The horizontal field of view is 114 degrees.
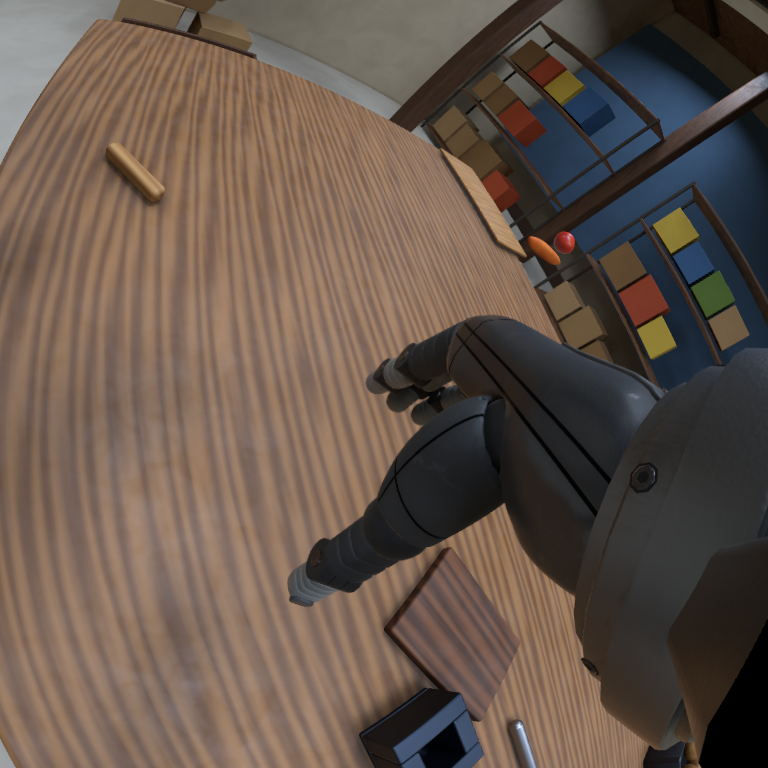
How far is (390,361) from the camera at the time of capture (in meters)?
0.166

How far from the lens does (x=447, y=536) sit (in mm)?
86

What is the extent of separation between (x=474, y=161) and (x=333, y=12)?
2.405m

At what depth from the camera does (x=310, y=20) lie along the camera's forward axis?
2810 millimetres

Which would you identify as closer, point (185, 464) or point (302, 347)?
point (185, 464)

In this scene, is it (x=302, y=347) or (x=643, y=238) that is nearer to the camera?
(x=302, y=347)

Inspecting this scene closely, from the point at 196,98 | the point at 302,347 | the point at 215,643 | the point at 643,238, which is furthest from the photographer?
the point at 643,238

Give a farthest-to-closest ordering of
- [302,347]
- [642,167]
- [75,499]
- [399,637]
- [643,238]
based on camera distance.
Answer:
[643,238] > [642,167] > [302,347] > [399,637] > [75,499]

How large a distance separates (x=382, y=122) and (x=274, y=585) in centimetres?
132.5

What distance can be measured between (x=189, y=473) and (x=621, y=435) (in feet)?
1.177

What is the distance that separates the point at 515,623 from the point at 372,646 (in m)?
0.286

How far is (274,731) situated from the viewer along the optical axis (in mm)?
249

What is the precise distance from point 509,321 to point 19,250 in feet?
1.562

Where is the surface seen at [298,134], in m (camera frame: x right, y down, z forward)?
(-0.188, -0.550, 0.717)

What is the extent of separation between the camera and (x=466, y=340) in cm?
10.5

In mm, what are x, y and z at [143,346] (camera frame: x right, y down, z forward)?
(-246, -38, 342)

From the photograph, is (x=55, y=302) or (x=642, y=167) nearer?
(x=55, y=302)

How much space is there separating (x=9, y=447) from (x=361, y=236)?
0.634 metres

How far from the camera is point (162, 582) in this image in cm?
26.4

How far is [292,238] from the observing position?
558 millimetres

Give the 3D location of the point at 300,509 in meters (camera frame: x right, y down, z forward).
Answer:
(-0.088, 0.132, 0.386)

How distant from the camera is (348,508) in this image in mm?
424

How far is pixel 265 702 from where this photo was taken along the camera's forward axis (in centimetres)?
26.2
